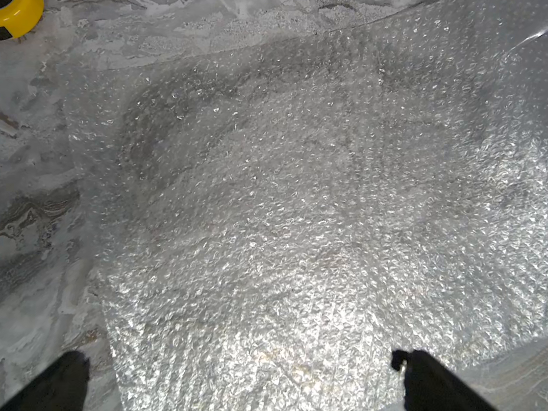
The gap between the jaw tips and the bubble wrap at (320,240) is about 7.7 inches.
